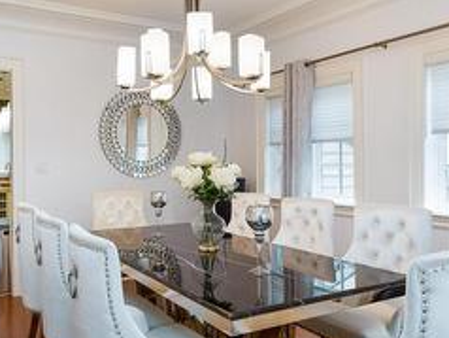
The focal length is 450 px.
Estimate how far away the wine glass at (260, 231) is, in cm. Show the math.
Edges: (259, 202), (259, 275)
True span ~ 32.9 cm
Span in pixels = 275 - 202 = 73 px
Distance = focal length * true span / span in pixels = 450 * 32.9 / 73 = 202.8 cm
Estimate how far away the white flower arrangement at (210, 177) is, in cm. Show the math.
Edges: (175, 165), (233, 193)
True span ~ 34.5 cm
Span in pixels = sqrt((233 - 175)**2 + (193 - 165)**2) = 64 px
Distance = focal length * true span / span in pixels = 450 * 34.5 / 64 = 242.6 cm
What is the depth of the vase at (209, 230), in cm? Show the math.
Edges: (209, 202), (209, 253)
True span ~ 29.3 cm
Span in pixels = 253 - 202 = 51 px
Distance = focal length * true span / span in pixels = 450 * 29.3 / 51 = 258.5 cm
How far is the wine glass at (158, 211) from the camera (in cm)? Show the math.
Edges: (157, 190), (157, 228)
True span ~ 24.8 cm
Span in pixels = 228 - 190 = 38 px
Distance = focal length * true span / span in pixels = 450 * 24.8 / 38 = 293.7 cm
